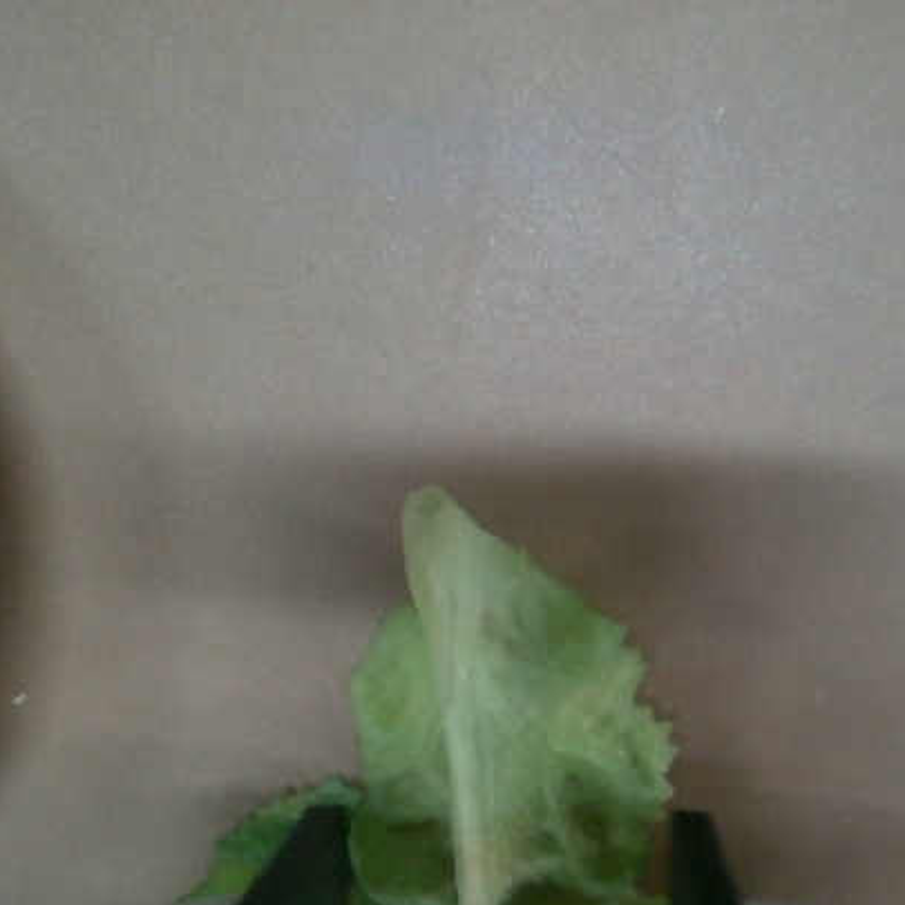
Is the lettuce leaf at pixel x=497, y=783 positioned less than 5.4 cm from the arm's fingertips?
Yep

